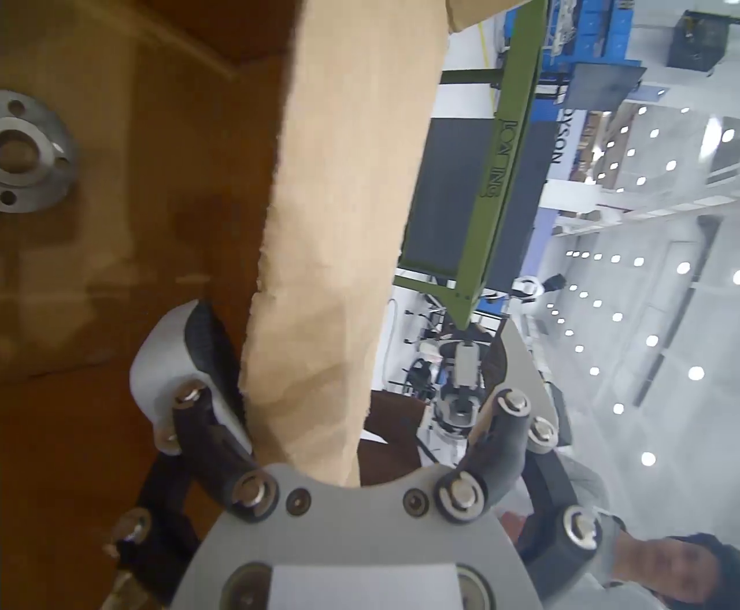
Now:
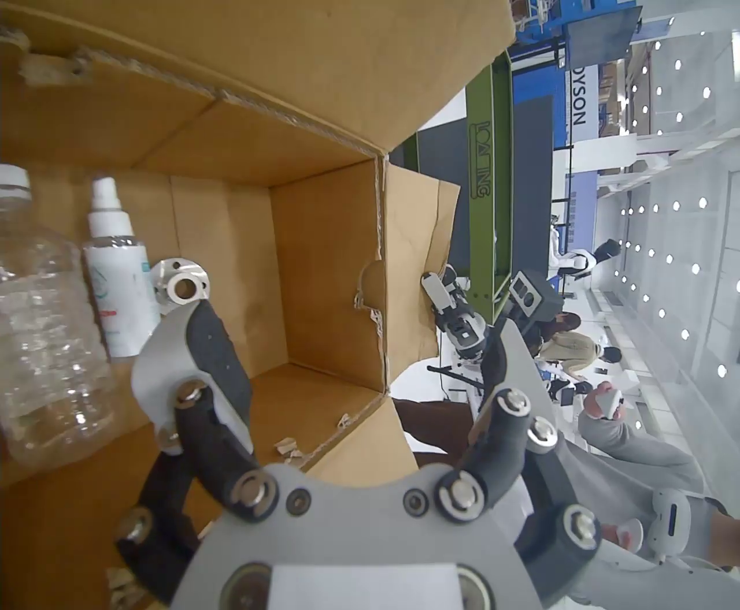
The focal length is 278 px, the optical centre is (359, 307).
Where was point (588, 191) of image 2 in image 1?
[546, 226]
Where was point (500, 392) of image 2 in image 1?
on the gripper
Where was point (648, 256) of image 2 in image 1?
[580, 297]
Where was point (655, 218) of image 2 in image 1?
[595, 265]
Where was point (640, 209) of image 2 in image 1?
[584, 254]
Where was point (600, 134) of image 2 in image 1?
[570, 177]
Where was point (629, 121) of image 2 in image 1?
[596, 173]
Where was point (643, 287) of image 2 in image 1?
[569, 323]
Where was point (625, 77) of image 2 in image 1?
[606, 132]
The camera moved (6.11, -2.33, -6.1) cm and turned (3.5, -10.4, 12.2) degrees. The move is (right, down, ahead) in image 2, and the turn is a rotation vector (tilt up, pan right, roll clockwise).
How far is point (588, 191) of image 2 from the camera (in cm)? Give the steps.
In image 1: (546, 226)
Lens distortion: too large to triangulate
Depth ≈ 553.7 cm
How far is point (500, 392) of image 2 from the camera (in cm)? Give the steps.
In image 1: it moves with the camera, so can't triangulate
Depth ≈ 8.1 cm
